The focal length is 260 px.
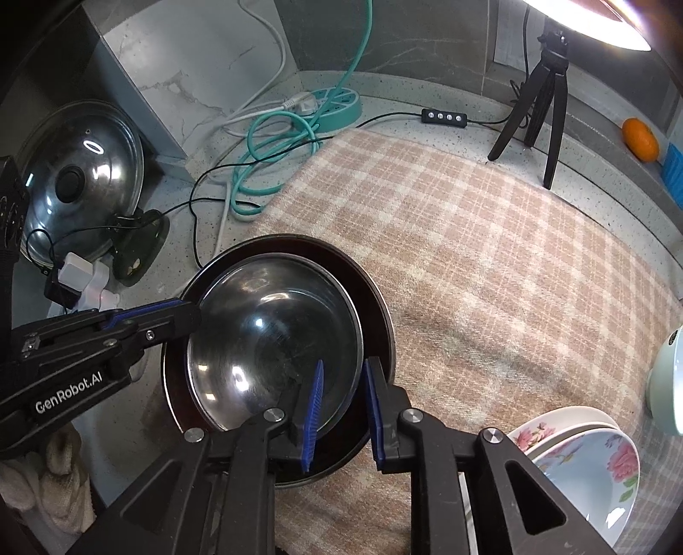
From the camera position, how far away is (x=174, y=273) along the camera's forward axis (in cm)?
29.2

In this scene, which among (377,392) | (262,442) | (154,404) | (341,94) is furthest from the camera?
(341,94)

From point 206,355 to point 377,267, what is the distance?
0.467 feet

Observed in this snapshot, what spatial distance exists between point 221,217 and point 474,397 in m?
0.341

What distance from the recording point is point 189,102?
0.857 feet

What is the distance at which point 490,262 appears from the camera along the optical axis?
7.59 inches

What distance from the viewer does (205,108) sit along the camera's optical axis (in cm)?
29.1

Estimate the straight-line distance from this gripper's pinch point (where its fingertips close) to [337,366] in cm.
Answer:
0.8

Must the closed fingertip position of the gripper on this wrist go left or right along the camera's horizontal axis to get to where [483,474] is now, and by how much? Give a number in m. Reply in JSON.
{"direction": "right", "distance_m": 0.039}

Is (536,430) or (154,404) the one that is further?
(154,404)

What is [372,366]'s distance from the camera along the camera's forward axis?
10.8 centimetres

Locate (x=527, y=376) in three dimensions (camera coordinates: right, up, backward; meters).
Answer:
(0.140, -0.061, -0.157)

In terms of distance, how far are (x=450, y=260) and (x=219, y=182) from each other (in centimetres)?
33.2

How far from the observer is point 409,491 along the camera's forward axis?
14.6cm

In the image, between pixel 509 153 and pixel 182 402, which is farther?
pixel 509 153

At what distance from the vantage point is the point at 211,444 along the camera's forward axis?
0.065 metres

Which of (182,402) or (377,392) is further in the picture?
(182,402)

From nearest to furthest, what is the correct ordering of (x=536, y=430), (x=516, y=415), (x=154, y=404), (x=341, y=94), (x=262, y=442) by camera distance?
(x=262, y=442) < (x=536, y=430) < (x=516, y=415) < (x=154, y=404) < (x=341, y=94)

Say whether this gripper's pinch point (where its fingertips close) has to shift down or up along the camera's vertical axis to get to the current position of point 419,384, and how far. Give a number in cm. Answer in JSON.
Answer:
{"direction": "down", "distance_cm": 2.6}

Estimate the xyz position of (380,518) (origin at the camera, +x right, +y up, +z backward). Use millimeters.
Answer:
(27, -163, -141)

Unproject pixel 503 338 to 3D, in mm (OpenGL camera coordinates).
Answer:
(120, -31, -169)

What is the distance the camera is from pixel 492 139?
0.289m

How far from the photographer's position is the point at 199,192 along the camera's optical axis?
34.2 cm

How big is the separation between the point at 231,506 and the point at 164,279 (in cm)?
33.7

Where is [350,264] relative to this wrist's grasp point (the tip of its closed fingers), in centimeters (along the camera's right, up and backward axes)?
(0.3, 5.3, -0.9)

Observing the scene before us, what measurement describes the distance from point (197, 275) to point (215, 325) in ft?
0.115

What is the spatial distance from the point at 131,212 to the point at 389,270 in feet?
1.530
